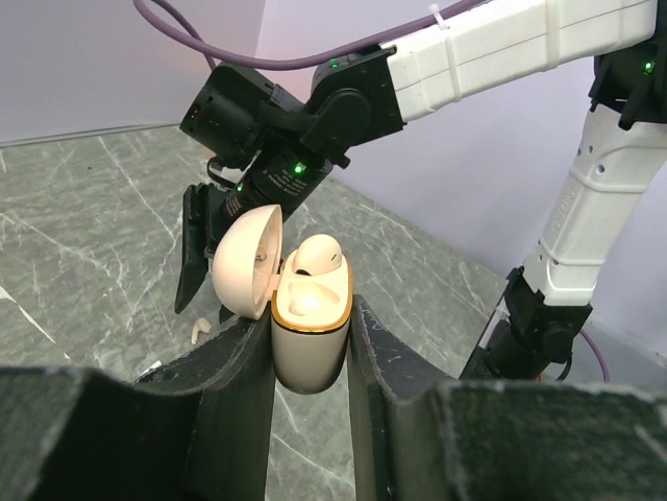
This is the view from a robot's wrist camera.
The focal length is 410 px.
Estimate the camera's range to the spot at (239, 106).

30.8 cm

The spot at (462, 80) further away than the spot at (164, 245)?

no

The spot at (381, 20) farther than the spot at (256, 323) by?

63.1 cm

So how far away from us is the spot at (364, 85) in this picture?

28.7 cm

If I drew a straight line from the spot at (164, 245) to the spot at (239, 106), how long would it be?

29.3 cm

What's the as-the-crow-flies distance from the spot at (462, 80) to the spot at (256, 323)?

25.9 cm

